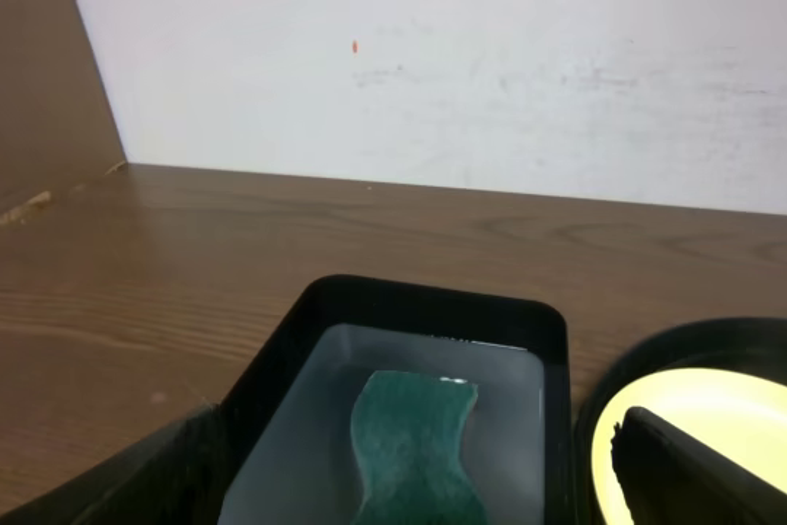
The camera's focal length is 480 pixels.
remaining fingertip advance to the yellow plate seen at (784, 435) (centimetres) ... 13.9
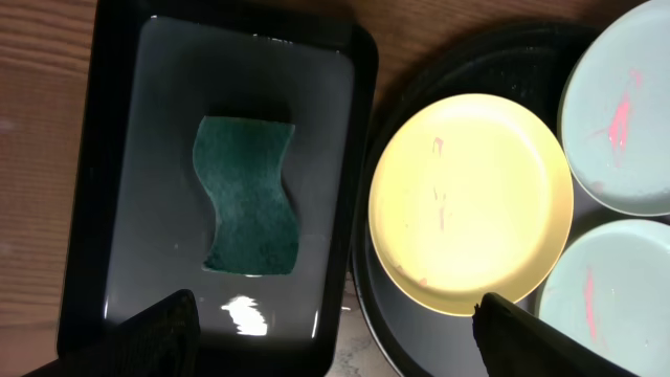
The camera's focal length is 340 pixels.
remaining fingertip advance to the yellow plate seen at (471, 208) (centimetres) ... 19.3
